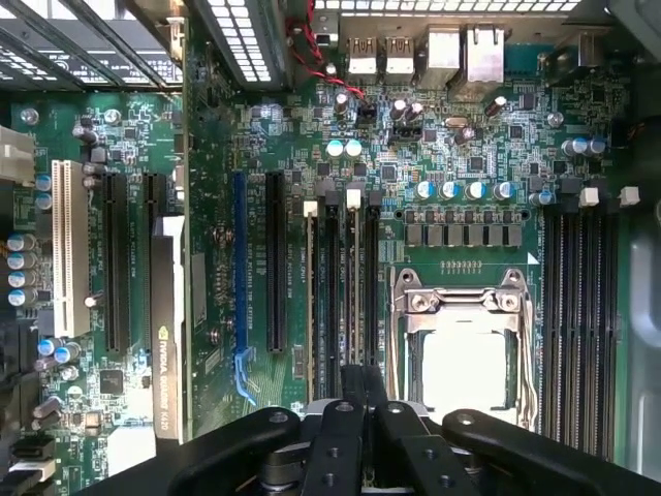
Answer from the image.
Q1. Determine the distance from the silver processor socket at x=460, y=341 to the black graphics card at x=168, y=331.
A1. about 14.0 cm

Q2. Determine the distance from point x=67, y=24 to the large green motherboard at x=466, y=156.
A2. about 18.1 cm

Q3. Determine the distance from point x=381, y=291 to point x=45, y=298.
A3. about 17.3 cm

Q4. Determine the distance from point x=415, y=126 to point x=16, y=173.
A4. about 19.7 cm

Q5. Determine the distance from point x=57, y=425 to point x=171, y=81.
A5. about 18.7 cm

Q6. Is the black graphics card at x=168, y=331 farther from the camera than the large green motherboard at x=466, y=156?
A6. nope

